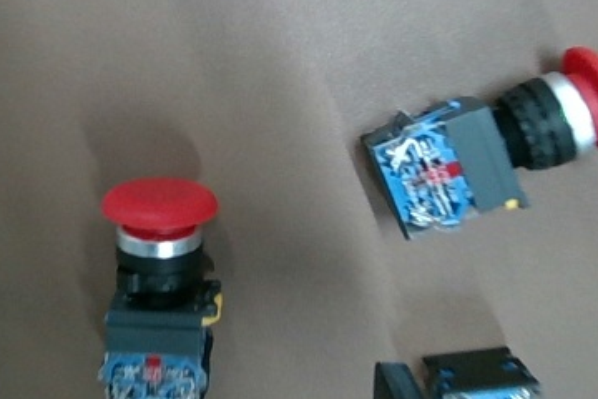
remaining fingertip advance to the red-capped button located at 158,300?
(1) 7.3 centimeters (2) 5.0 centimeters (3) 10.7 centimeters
2
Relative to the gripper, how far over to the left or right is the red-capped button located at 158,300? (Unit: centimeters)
1.2 centimeters left
